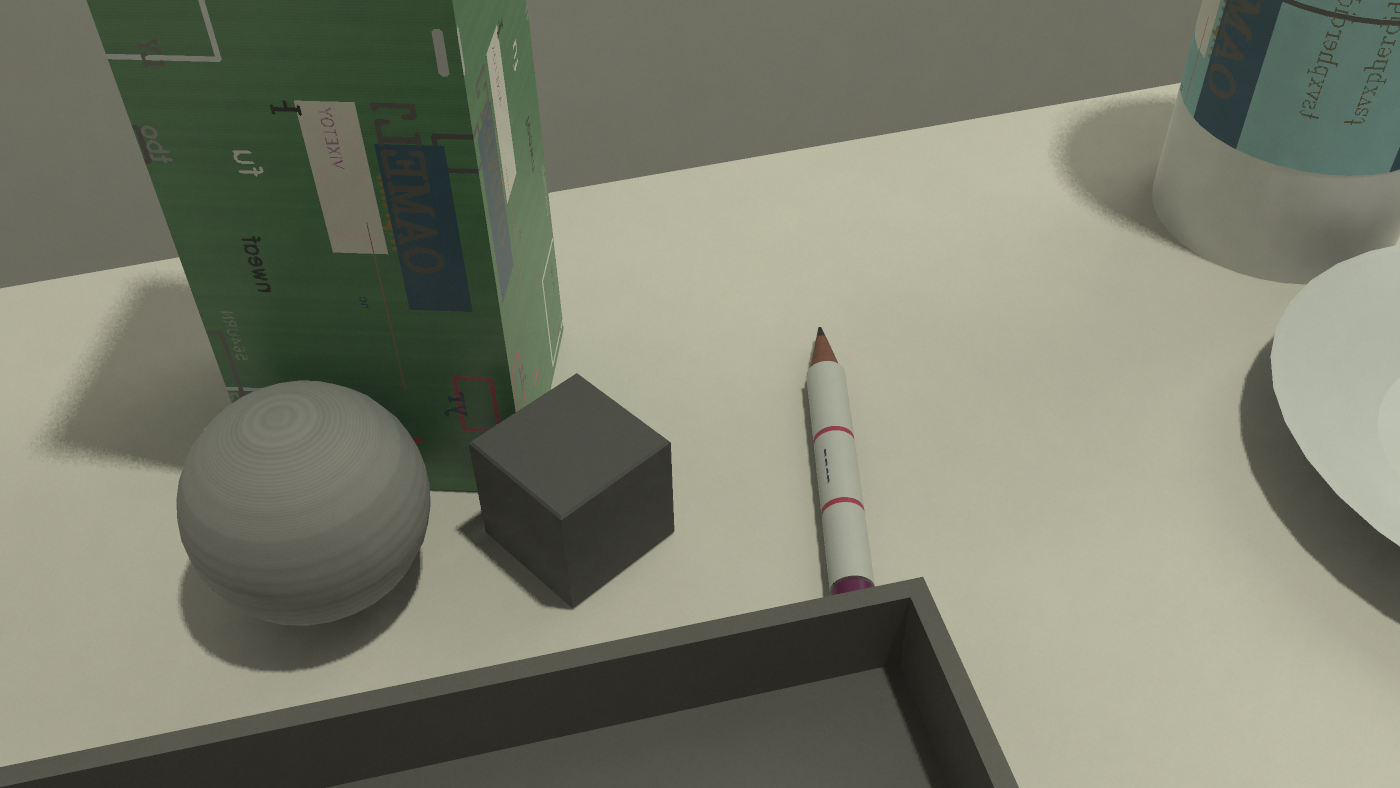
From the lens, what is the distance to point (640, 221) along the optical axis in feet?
1.435

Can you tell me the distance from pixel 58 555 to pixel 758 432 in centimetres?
18.3

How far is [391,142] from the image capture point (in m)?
0.278

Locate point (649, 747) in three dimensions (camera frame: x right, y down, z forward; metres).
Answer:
(-0.011, 0.078, 0.296)

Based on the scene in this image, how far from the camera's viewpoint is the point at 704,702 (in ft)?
0.992

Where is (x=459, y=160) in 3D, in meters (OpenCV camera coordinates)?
(-0.050, -0.049, 0.280)

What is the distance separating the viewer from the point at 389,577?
30.6cm

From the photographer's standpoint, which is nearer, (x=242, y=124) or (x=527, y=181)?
(x=242, y=124)

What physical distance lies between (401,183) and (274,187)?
0.092 feet

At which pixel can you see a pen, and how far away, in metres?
[838, 473], 0.343 metres

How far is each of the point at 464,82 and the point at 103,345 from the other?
0.190m

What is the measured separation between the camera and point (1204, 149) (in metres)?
0.403

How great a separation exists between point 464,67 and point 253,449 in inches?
3.71

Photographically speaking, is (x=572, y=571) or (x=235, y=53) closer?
(x=235, y=53)

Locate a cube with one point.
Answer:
(574, 487)

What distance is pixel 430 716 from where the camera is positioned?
28.1cm

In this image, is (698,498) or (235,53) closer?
(235,53)

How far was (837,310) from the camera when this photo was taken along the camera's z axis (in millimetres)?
405

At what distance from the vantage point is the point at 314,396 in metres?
0.302
